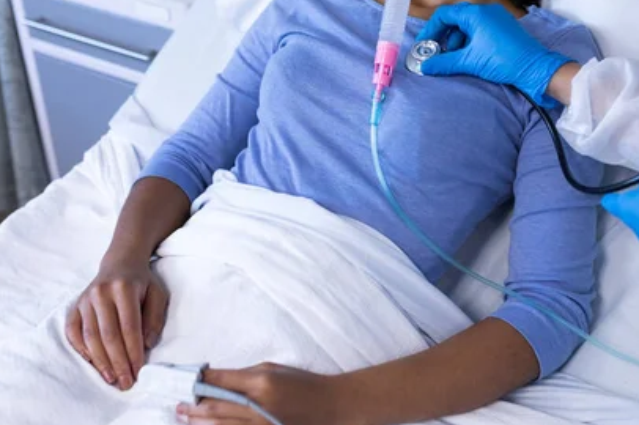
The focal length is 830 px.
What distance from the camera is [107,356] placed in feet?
3.18

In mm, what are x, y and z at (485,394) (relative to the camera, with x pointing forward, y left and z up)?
(937, -187, -204)

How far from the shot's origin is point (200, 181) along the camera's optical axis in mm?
1231

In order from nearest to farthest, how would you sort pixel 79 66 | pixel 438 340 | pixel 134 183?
pixel 438 340, pixel 134 183, pixel 79 66

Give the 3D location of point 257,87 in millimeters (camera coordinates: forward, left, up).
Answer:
(1254, 93, 188)

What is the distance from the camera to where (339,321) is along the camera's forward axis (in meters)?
0.95

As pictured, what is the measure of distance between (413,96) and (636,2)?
34 centimetres

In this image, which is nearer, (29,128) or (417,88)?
(417,88)

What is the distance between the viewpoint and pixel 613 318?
1.06 m

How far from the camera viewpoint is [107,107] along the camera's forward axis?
1.89 metres

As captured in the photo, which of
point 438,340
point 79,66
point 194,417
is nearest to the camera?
point 194,417

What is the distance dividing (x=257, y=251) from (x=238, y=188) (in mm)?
145

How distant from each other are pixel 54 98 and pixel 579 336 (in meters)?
1.42

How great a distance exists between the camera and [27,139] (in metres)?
2.12

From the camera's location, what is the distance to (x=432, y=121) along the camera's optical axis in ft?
3.48

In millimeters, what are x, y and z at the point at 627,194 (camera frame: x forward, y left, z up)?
(757, -284, 17)

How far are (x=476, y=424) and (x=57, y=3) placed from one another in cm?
136

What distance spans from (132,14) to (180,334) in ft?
3.05

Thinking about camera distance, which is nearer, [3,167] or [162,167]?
[162,167]

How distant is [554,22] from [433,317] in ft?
1.46

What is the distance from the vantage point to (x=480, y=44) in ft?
3.43

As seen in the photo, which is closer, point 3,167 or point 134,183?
point 134,183

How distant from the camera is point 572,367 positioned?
1.05m
